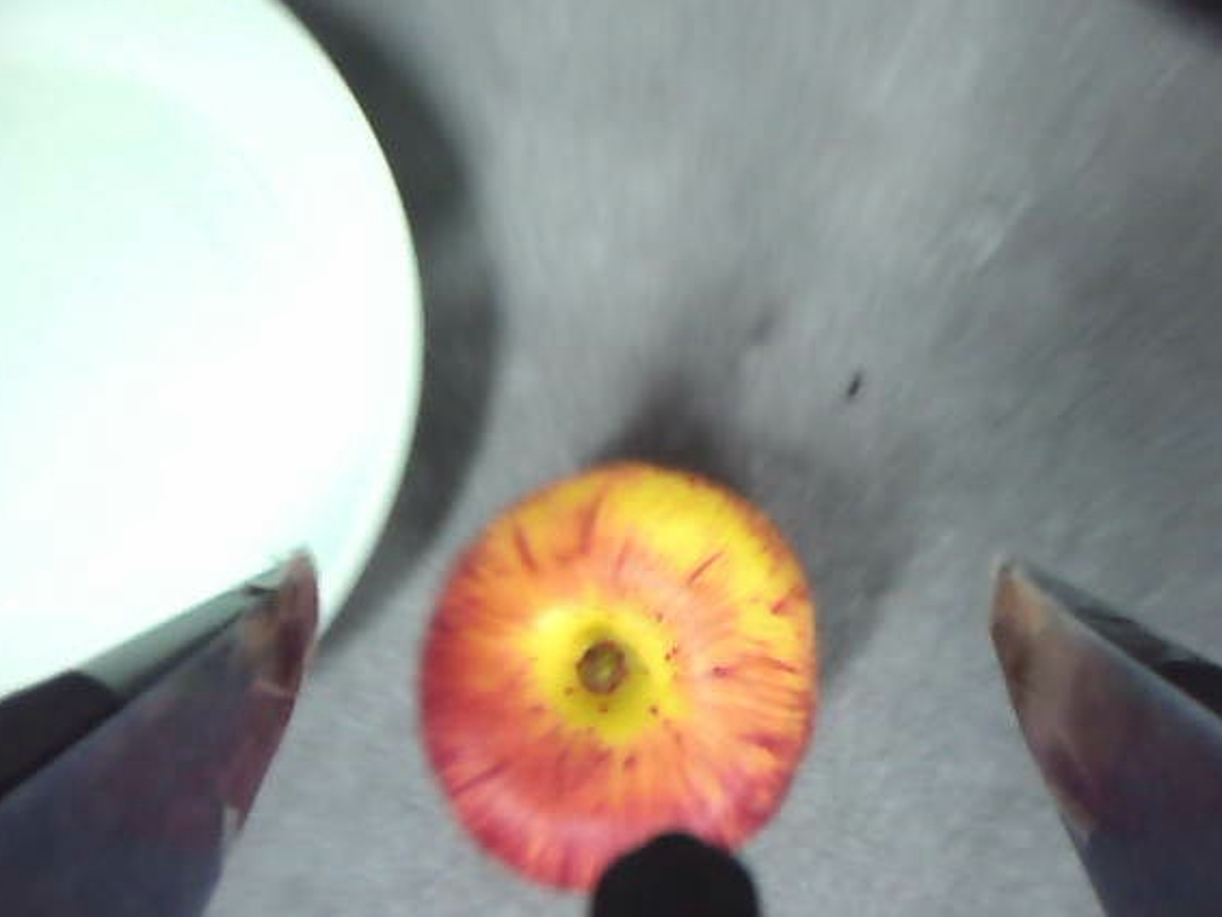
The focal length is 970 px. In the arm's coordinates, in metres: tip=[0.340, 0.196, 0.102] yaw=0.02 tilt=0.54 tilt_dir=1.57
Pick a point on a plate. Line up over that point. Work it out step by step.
Plate: pixel (189, 327)
Spot straight below the gripper: (655, 580)
Error right in the picture ≈ -0.104 m
Error up in the picture ≈ 0.053 m
Picture right, in the arm's axes = (cos(yaw), sin(yaw)) = (cos(0.02), sin(0.02)) = (1.000, 0.020)
Picture up, in the arm's axes = (-sin(yaw), cos(yaw)) = (-0.020, 1.000)
Move = error right · picture right + error up · picture up = -0.104 · (1.000, 0.020) + 0.053 · (-0.020, 1.000) = (-0.105, 0.051) m
New position = tip + move = (0.340, 0.196) + (-0.105, 0.051) = (0.235, 0.247) m
Distance to move = √((-0.105)² + 0.051²) = 0.117 m
Lined up before moving (within 0.02 m)? 0.117 ≥ 0.02, so no
